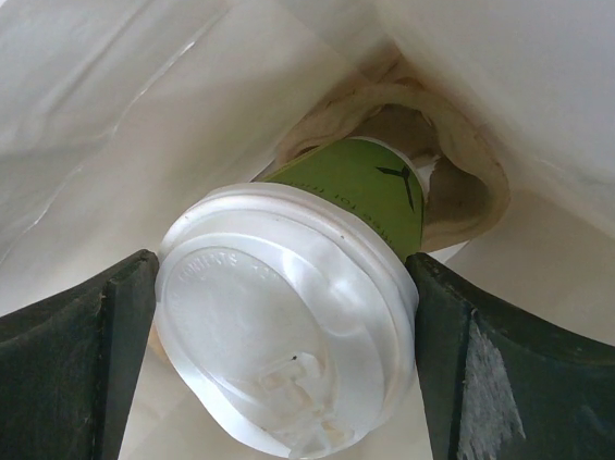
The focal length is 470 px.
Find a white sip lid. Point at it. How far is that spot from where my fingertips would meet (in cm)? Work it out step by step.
Where the fingertips would meet: at (280, 262), depth ≈ 14.9 cm
White sip lid: at (286, 293), depth ≈ 12.1 cm
Ahead = object depth − fingertip depth = 12.1 − 14.9 = -2.8 cm
Right of the fingertips ≈ 0.3 cm
Down from the fingertips ≈ 0.5 cm
Total distance = √(ahead² + right² + down²) = √((-2.8)² + 0.3² + 0.5²) = 2.9 cm
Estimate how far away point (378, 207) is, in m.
0.150
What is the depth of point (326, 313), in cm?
11.8
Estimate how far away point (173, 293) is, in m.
0.134
